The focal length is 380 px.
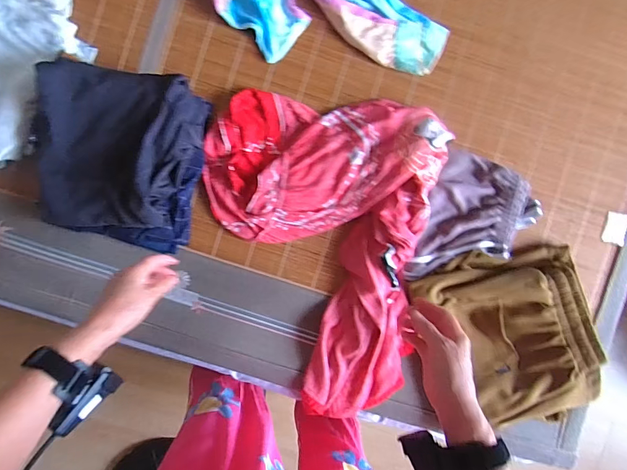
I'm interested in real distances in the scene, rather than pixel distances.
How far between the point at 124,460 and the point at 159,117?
3.803 feet

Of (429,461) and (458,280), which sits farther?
(458,280)

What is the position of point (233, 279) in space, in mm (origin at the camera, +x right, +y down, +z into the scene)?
(-137, 76, 650)

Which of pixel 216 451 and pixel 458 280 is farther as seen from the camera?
pixel 458 280

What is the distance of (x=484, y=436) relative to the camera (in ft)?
1.312

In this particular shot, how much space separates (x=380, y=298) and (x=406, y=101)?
1.119ft

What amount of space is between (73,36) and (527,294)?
0.837 meters

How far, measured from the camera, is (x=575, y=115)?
663 millimetres

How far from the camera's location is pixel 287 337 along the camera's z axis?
643 millimetres

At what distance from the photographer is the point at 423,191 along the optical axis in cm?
60.5

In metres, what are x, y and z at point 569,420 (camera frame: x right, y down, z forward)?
(0.441, 0.319, 0.658)

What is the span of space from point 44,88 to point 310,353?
1.860 ft

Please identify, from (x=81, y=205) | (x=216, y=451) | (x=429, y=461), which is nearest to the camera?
(x=429, y=461)

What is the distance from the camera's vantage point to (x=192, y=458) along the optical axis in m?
0.523

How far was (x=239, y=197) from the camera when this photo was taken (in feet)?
2.073

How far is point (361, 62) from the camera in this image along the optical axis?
646 millimetres

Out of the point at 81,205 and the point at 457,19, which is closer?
the point at 81,205

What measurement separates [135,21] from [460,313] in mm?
727

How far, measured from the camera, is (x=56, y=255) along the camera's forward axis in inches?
25.16

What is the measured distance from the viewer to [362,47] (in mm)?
630

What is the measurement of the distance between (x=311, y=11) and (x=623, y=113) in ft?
1.846

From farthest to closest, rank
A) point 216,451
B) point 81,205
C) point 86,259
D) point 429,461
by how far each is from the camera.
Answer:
point 86,259 > point 81,205 > point 216,451 > point 429,461

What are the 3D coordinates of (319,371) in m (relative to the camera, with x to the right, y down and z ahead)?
(0.009, 0.226, 0.631)
